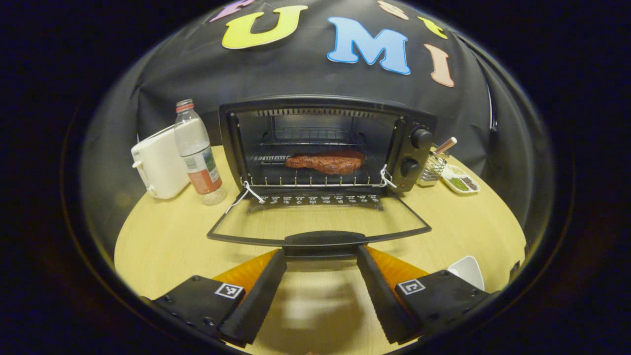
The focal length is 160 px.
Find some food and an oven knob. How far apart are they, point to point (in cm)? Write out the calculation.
Food: pixel (333, 161), depth: about 28.1 cm
Oven knob: pixel (421, 137), depth: about 19.4 cm
Difference in the image plane: about 13.5 cm
Depth difference = 28.1 - 19.4 = 8.7 cm
Distance = sqrt(difference in the image plane^2 + depth difference^2) = sqrt(13.5^2 + 8.7^2) = 16.1 cm
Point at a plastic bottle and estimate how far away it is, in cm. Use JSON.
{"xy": [191, 133], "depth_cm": 19.1}
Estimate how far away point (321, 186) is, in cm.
28.3
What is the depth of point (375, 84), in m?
0.455
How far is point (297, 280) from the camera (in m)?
0.158
